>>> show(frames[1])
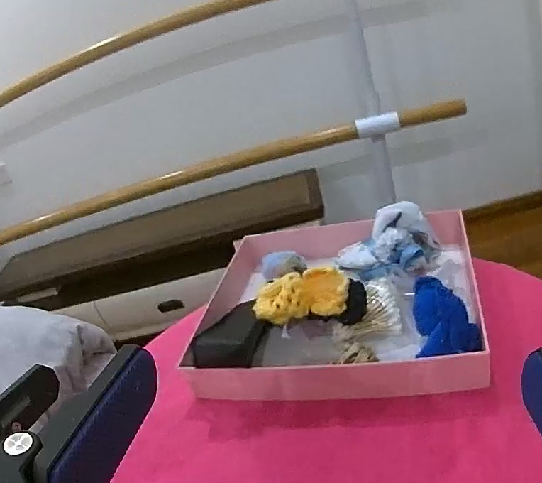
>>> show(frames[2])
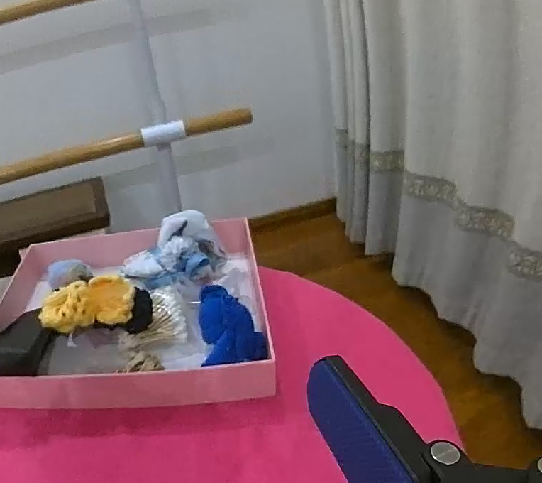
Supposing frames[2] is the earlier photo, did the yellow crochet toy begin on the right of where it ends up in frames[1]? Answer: no
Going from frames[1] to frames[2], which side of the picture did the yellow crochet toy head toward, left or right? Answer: left
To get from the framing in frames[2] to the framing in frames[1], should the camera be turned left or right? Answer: left
